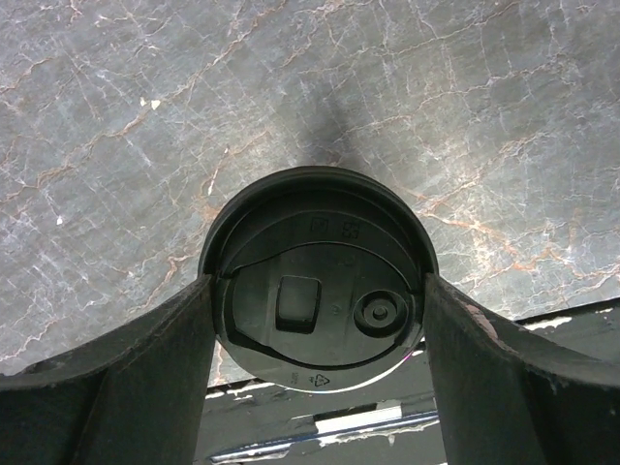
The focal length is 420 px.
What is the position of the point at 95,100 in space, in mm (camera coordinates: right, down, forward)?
(-129, -80, 257)

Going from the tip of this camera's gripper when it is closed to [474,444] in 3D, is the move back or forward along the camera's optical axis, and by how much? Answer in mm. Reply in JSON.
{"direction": "back", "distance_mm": 53}

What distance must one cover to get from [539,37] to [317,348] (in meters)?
0.20

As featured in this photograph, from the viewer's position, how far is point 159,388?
94 mm

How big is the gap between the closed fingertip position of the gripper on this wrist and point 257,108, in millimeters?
140

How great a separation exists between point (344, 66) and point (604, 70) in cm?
14.3

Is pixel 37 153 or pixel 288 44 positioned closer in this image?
pixel 288 44

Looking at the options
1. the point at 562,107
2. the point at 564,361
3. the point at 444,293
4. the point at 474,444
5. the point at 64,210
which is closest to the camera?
the point at 564,361

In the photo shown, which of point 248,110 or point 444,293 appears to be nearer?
point 444,293

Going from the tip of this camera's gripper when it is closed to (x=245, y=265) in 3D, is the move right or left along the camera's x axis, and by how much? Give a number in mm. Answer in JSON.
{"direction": "left", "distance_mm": 25}

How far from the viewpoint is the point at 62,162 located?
0.899 feet

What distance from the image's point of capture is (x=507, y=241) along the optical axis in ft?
0.87

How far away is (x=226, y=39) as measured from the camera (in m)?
0.24

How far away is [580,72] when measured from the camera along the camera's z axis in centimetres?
22.3

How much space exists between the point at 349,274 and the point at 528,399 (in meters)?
0.07

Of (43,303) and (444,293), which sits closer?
(444,293)

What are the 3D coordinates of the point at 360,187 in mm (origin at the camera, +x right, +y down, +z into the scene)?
(17, -15, 141)

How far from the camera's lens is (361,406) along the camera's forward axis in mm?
326

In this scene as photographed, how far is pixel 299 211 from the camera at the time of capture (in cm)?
13.5

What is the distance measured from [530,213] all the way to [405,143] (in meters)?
0.09

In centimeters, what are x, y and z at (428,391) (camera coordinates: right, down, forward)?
(9.1, 12.2, 31.5)

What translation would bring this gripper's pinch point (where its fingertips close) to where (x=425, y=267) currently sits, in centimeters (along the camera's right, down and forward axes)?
(3.8, -0.6, 0.0)

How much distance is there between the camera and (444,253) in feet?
0.89

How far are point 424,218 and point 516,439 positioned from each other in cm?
19.8

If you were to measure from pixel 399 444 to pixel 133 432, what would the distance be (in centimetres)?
30.3

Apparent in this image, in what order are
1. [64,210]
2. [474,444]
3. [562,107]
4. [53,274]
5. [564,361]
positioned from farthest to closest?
[53,274]
[64,210]
[562,107]
[474,444]
[564,361]

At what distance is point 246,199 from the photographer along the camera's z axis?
14.3 cm
